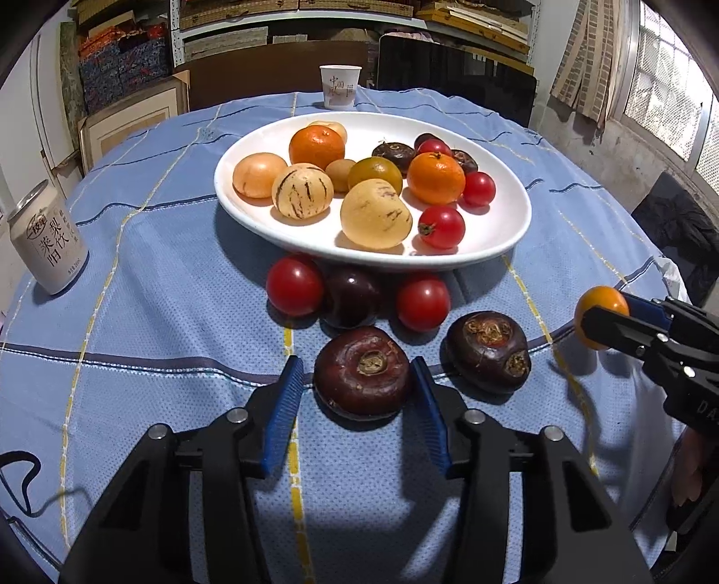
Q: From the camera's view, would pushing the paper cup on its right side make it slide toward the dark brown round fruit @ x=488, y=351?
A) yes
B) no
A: B
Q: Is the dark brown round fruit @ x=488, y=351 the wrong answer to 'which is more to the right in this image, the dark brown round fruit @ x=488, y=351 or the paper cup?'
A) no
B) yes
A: A
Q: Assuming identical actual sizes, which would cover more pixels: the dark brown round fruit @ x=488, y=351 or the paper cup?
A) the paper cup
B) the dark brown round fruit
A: B
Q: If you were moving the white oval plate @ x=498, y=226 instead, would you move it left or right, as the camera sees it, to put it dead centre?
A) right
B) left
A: B
